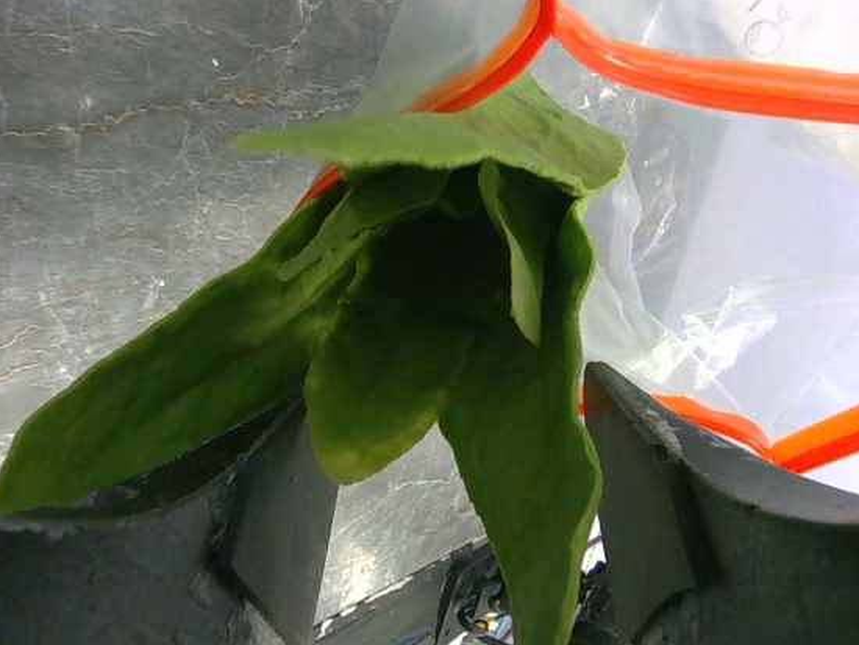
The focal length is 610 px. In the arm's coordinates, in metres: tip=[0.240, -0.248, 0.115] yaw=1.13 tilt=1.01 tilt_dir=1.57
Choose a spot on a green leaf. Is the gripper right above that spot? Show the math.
Green leaf: at (527, 458)
Where the gripper would land: (202, 267)
Offset right in the image ~ -0.020 m (as if seen from straight overhead; perspective puts the point's pixel right of the landing spot)
Offset up in the image ~ 0.006 m (as if seen from straight overhead; perspective puts the point's pixel below the landing spot)
Image right, in the arm's axes = (cos(yaw), sin(yaw)) = (cos(1.13), sin(1.13)) = (0.427, 0.904)
Image up, in the arm's axes = (-sin(yaw), cos(yaw)) = (-0.904, 0.427)
Move = offset right * image right + offset up * image up = -0.020 * (0.427, 0.904) + 0.006 * (-0.904, 0.427) = (-0.014, -0.016) m
Target = tip + move = (0.240, -0.248) + (-0.014, -0.016) = (0.226, -0.264) m
Length of the move = sqrt((-0.014)**2 + (-0.016)**2) = 0.021 m
Lined up (within 0.02 m)? 0.021 >= 0.02, so no
